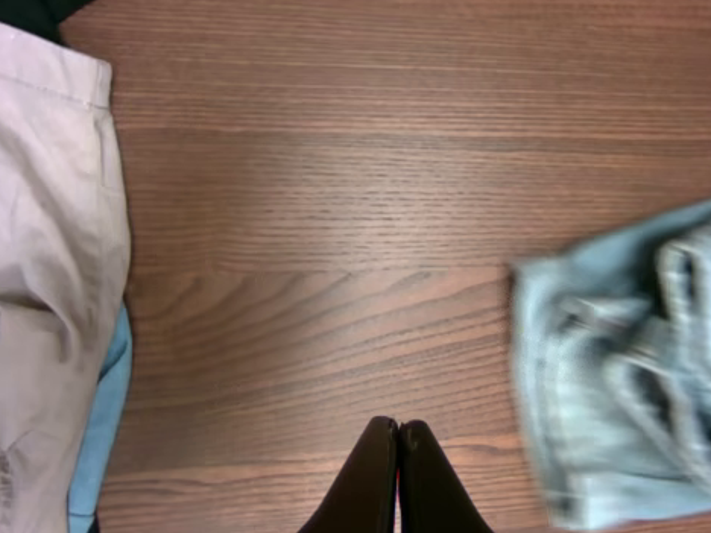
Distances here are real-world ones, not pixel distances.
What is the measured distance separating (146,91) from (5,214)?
0.102 meters

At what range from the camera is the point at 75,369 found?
0.269 meters

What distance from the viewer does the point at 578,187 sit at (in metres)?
0.342

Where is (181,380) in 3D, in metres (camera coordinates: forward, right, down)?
(0.320, -0.108, 0.071)

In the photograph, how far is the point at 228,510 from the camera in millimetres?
328

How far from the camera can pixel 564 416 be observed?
1.152ft

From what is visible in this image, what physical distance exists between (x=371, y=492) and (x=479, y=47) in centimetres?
32.8

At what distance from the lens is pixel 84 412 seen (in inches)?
11.18

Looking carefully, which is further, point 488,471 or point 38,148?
point 488,471

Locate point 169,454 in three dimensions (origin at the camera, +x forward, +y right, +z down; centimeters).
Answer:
(32.2, -11.6, 11.9)

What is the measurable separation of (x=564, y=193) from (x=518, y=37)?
113 millimetres

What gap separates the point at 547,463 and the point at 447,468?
13.00 inches

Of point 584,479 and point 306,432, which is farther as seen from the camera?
point 584,479

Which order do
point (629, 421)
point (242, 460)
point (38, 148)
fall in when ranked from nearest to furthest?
point (38, 148), point (242, 460), point (629, 421)

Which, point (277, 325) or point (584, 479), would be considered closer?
point (277, 325)

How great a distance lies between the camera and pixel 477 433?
344 millimetres

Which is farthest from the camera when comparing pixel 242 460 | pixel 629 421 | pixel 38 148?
pixel 629 421

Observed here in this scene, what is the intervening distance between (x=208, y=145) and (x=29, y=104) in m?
0.092

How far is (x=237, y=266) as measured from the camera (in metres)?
0.319

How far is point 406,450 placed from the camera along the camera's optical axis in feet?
0.258

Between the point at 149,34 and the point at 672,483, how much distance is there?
486mm

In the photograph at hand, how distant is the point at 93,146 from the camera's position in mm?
288

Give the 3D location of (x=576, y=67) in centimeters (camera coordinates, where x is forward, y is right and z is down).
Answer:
(33.6, 15.7, -14.2)
